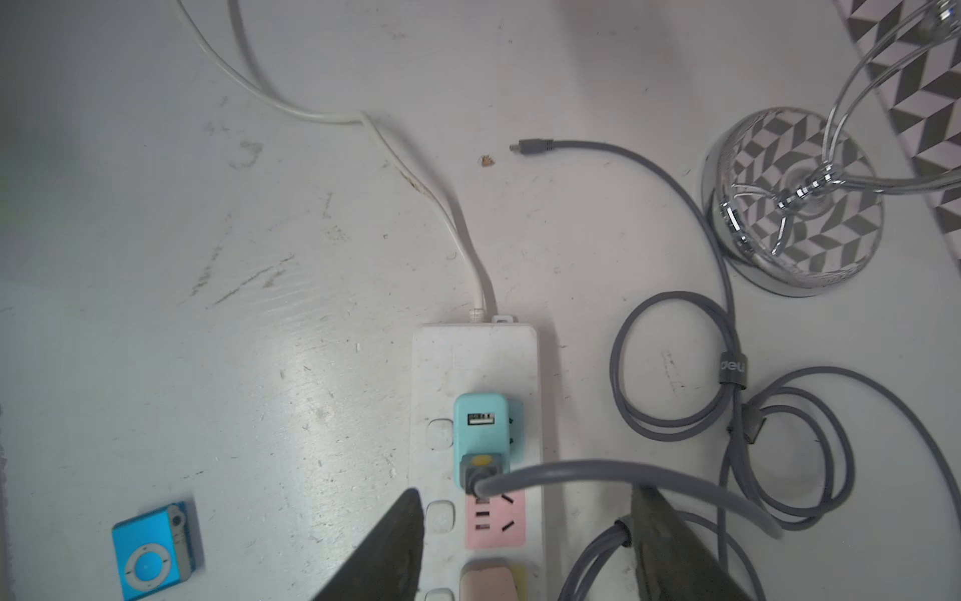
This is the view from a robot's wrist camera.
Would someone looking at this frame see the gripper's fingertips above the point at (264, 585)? Yes.
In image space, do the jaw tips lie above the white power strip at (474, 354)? No.
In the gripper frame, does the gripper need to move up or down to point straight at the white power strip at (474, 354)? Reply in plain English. You'd move down.
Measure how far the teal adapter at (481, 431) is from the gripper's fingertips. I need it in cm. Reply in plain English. It measures 7.7 centimetres.
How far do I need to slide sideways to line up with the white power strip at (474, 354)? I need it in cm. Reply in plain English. Looks like 1.7 centimetres to the left.
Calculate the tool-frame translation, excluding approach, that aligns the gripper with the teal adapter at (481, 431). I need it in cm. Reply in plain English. It's 1.1 centimetres to the left and 4.0 centimetres down in the gripper's frame.
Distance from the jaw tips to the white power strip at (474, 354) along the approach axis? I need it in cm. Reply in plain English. It's 11.3 centimetres.
